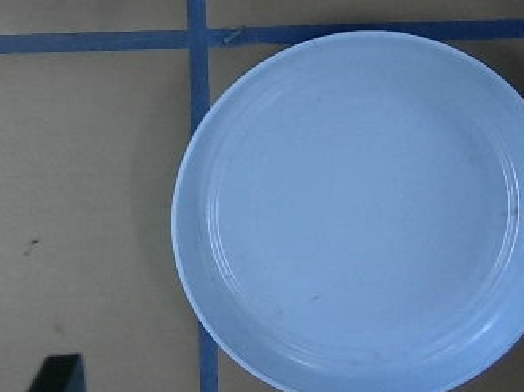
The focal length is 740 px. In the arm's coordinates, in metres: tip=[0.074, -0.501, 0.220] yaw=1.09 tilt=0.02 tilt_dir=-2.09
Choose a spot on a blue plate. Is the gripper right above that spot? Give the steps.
Blue plate: at (369, 196)
Going straight down, the gripper lands at: (286, 166)
Error right in the image: about 0.044 m
Error up in the image: about -0.018 m
Image right, in the arm's axes = (cos(yaw), sin(yaw)) = (cos(1.09), sin(1.09)) = (0.462, 0.887)
Image up, in the arm's axes = (-sin(yaw), cos(yaw)) = (-0.887, 0.462)
Move = error right * image right + error up * image up = 0.044 * (0.462, 0.887) + (-0.018) * (-0.887, 0.462) = (0.036, 0.031) m
New position = tip + move = (0.074, -0.501) + (0.036, 0.031) = (0.110, -0.470) m
Length of the move = sqrt(0.036^2 + 0.031^2) = 0.048 m
Lined up (within 0.02 m)? 0.048 >= 0.02, so no
